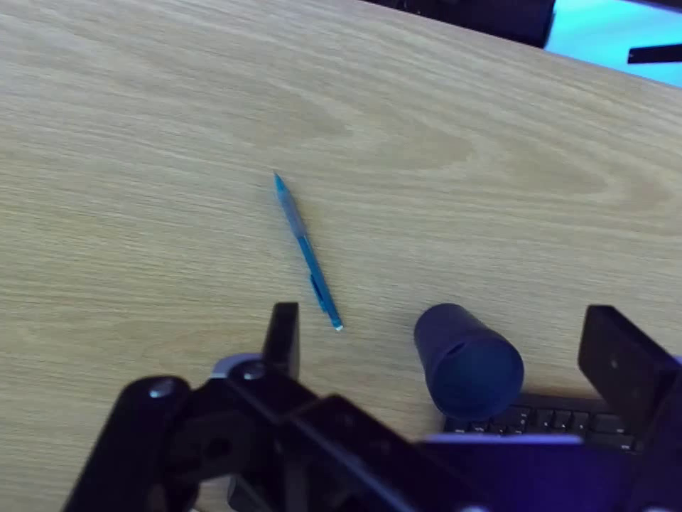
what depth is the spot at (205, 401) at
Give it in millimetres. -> 113
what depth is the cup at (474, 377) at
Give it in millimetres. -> 393
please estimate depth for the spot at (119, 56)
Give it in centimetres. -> 37
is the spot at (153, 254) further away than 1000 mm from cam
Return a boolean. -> false
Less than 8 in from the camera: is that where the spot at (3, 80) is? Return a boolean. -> false
